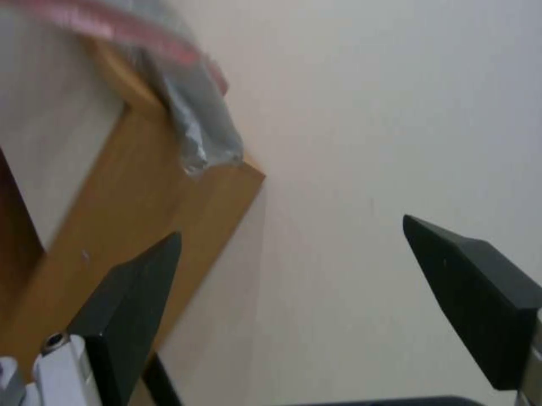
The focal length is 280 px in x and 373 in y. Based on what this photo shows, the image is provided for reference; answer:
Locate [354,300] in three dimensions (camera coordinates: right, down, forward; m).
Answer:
(0.142, 0.124, 0.469)

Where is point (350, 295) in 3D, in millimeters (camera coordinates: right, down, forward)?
(137, 117, 472)

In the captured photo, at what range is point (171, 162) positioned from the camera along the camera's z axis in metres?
0.34

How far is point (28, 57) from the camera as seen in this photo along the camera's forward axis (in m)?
0.32

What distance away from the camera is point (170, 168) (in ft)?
1.12

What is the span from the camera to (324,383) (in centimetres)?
47.4

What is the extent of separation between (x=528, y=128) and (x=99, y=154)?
56.0 cm

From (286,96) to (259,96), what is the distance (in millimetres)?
63

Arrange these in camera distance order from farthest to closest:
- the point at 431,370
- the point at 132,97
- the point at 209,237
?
the point at 209,237 → the point at 431,370 → the point at 132,97

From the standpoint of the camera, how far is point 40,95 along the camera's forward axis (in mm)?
298

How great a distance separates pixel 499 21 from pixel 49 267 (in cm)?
66.3

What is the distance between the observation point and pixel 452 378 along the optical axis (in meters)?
0.40

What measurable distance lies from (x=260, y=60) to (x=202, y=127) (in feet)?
1.19

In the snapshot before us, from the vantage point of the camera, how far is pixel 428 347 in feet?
1.37

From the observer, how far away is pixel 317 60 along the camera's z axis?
546mm

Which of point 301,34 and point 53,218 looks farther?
point 301,34

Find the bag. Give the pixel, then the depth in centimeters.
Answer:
[192, 124], 27.9 centimeters

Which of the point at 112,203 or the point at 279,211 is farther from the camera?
the point at 279,211
